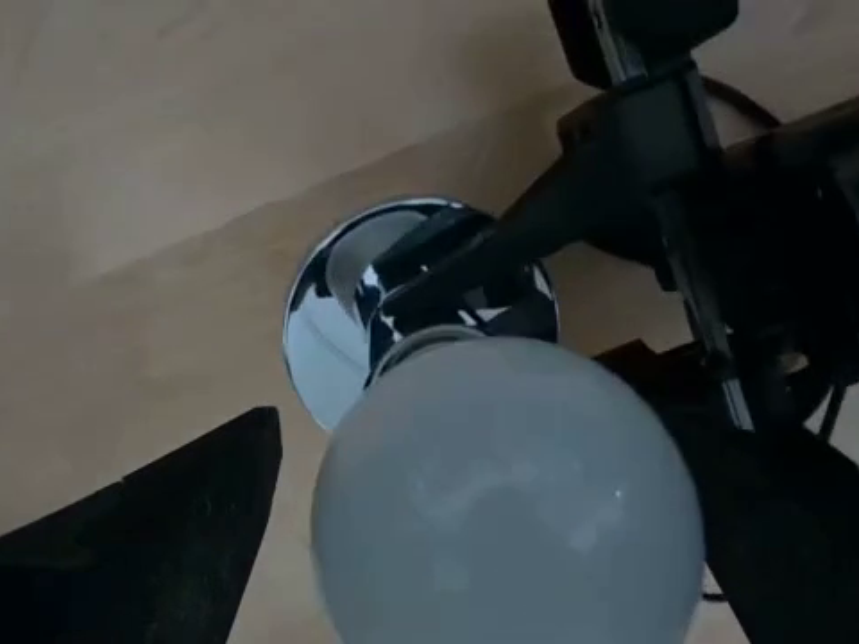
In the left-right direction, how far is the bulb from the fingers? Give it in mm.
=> 2 mm to the right
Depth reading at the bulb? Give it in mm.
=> 79 mm
